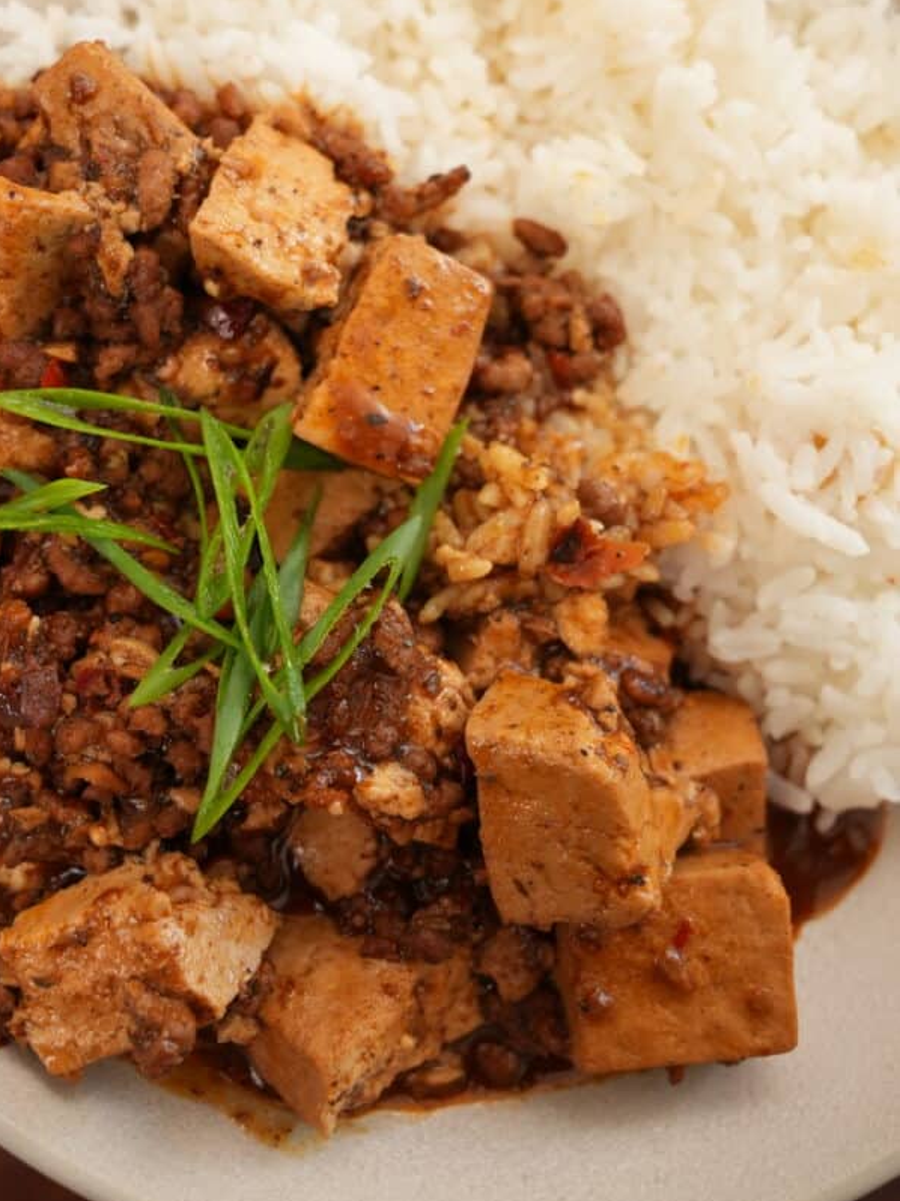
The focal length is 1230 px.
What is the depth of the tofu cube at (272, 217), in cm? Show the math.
Edges: (312, 146), (242, 296)
True span ≈ 2.6 cm
Span in the image = √((312 - 242)² + (296 - 146)²) = 166 px
Distance = focal length · true span / span in the image = 1230 · 2.6 / 166 = 19.3 cm
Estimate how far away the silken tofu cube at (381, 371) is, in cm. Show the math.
Edges: (452, 257), (348, 464)
True span ≈ 3.6 cm
Span in the image = √((452 - 348)² + (464 - 257)²) = 232 px
Distance = focal length · true span / span in the image = 1230 · 3.6 / 232 = 19.1 cm
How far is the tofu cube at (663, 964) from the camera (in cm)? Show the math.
Edges: (557, 963), (794, 963)
True span ≈ 3.5 cm
Span in the image = 794 - 557 = 237 px
Distance = focal length · true span / span in the image = 1230 · 3.5 / 237 = 18.2 cm
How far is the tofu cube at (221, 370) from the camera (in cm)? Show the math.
Edges: (159, 370), (301, 370)
True span ≈ 2.3 cm
Span in the image = 301 - 159 = 142 px
Distance = focal length · true span / span in the image = 1230 · 2.3 / 142 = 19.9 cm
